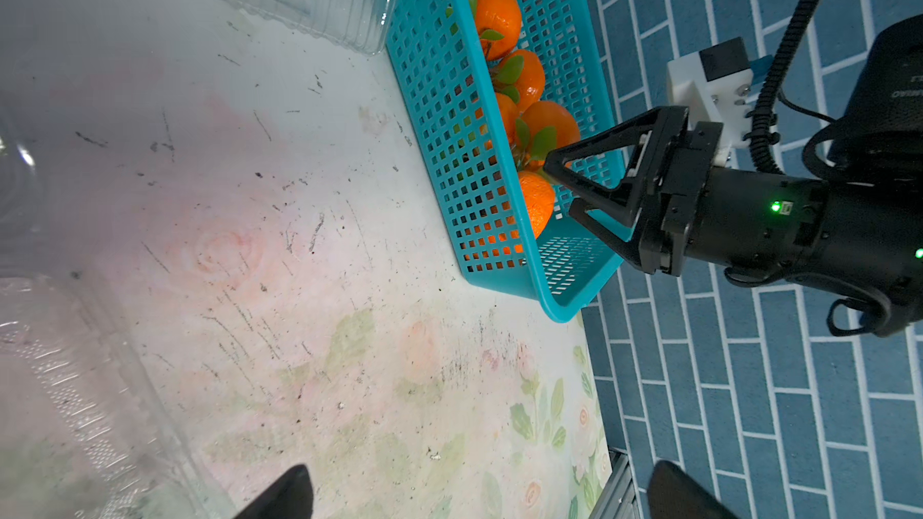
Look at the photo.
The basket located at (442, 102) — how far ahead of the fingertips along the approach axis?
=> Estimated 9.0 inches.
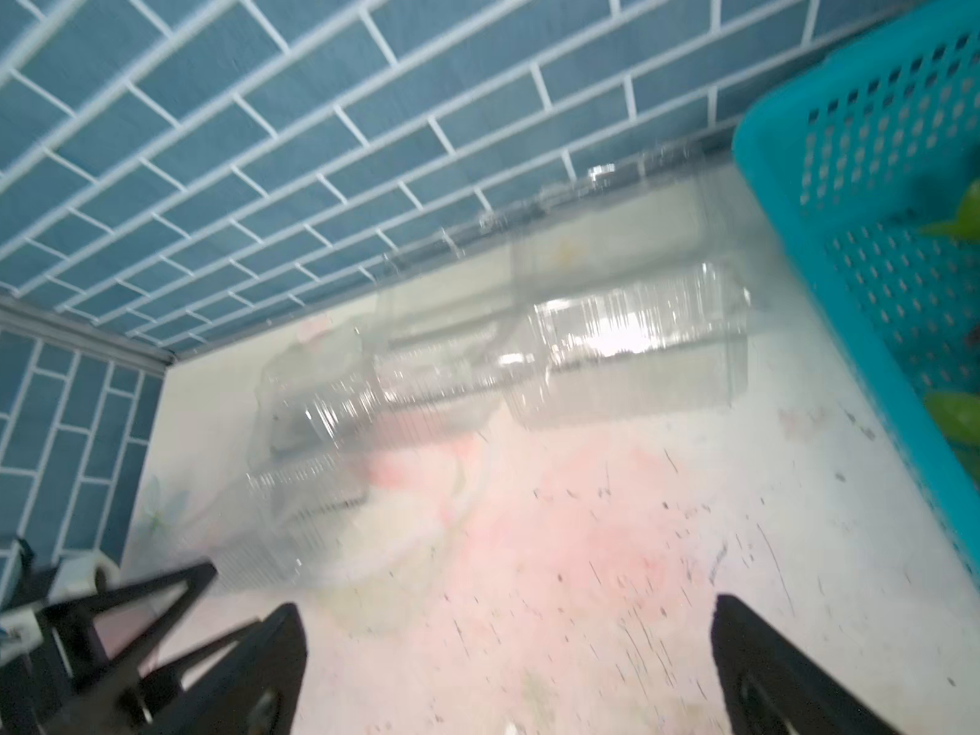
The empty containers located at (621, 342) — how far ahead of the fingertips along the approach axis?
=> Estimated 10.7 inches.
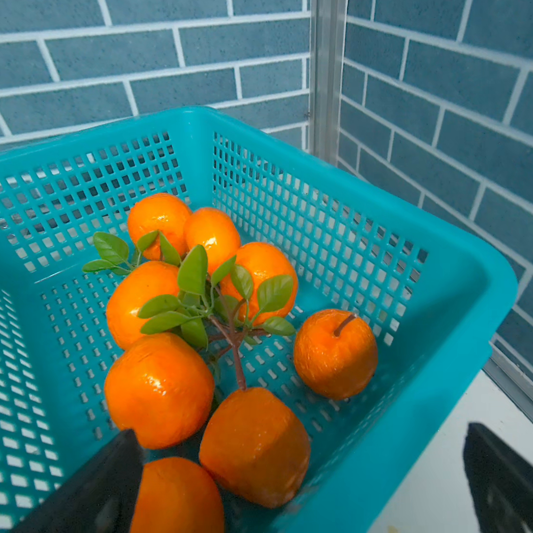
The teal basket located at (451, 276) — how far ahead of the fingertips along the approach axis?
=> Estimated 4.2 inches.
